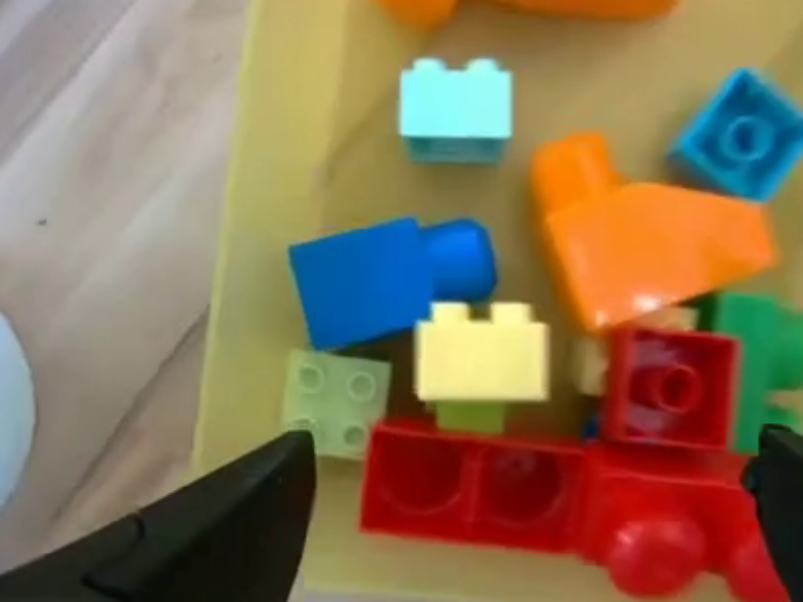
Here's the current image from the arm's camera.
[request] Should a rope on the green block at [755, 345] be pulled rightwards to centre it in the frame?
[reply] No
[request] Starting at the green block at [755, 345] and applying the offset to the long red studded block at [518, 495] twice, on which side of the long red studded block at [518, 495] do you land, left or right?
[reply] Left
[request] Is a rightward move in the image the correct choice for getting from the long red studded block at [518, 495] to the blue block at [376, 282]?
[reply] No
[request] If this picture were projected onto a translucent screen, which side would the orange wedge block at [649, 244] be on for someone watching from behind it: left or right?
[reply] Left
